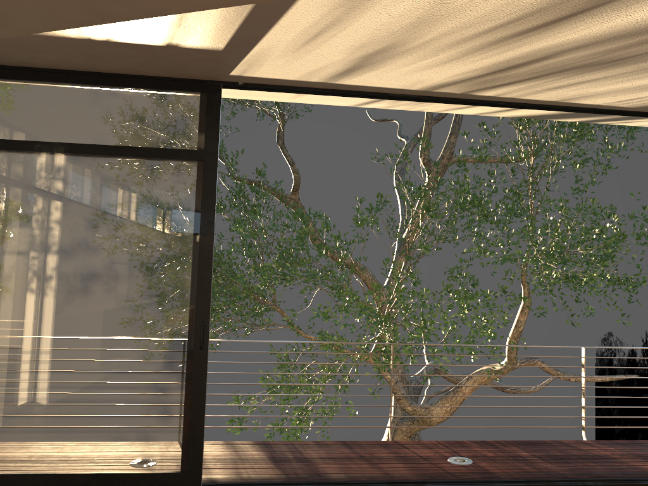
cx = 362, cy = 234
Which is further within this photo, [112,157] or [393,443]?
[393,443]

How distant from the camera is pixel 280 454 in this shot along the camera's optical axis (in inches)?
158

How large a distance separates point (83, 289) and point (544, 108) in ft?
10.4

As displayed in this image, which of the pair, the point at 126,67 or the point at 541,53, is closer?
the point at 541,53

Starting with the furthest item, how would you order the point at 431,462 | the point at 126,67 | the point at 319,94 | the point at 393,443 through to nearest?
the point at 393,443, the point at 431,462, the point at 319,94, the point at 126,67

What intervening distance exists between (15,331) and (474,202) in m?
6.34

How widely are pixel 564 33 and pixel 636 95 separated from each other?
1382mm

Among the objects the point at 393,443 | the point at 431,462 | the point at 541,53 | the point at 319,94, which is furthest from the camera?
the point at 393,443

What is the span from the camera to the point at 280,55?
9.06 feet

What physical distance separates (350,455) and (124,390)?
1656mm

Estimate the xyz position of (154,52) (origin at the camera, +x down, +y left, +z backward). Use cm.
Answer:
(-92, 106, -283)

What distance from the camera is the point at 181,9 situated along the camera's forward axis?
2.13 meters

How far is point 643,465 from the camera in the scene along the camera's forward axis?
403 centimetres

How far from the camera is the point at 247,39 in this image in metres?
2.50

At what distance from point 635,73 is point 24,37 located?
9.73 ft

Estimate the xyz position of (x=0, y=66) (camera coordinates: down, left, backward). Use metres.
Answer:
(-1.01, 2.18, -3.36)

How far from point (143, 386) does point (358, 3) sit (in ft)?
8.35

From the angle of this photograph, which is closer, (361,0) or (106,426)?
(361,0)

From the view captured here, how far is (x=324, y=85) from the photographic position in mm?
3489

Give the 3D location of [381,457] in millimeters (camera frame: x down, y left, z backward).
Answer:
(1602, -128, -4014)

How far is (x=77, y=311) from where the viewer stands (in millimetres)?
3313

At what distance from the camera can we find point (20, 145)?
132 inches

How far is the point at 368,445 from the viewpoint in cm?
430
